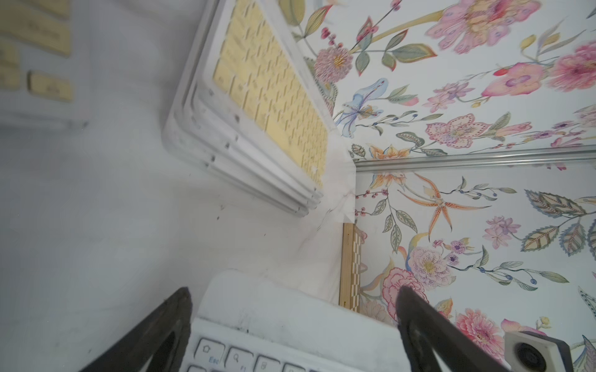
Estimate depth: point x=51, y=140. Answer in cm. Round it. 10 cm.
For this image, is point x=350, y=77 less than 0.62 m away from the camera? Yes.
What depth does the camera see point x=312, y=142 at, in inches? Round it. 12 in.
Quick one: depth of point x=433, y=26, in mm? 360 mm.
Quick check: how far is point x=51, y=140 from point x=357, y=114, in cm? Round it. 60 cm.
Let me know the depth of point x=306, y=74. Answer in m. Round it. 0.38 m.
